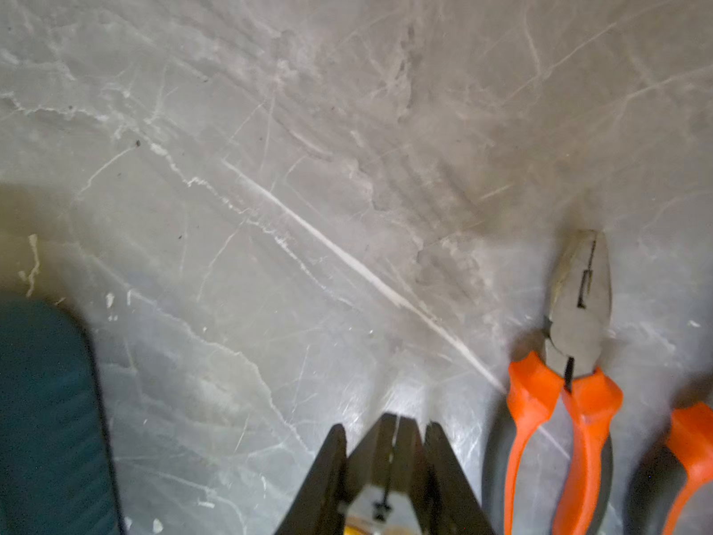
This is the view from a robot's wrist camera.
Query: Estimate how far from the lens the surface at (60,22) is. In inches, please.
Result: 7.7 in
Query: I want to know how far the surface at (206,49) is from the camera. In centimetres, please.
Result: 17.0 cm
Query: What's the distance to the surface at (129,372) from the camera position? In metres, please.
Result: 0.227 m
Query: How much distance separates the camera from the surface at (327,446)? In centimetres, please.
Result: 7.9 cm
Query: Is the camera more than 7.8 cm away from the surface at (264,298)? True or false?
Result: true
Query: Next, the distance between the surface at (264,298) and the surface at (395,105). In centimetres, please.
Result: 12.2 cm
